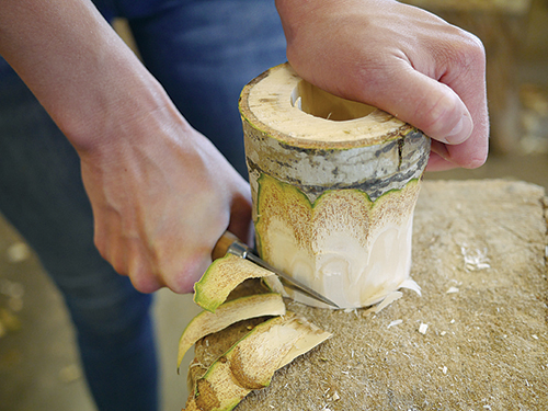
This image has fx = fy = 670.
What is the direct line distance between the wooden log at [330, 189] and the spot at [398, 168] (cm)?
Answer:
about 3.4 centimeters
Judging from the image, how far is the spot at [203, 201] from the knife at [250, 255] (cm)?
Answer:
about 4.0 centimeters
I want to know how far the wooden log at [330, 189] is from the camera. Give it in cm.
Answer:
about 31.5 centimeters
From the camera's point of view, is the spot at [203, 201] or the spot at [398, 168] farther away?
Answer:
the spot at [203, 201]
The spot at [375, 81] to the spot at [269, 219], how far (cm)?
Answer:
about 8.9 centimeters
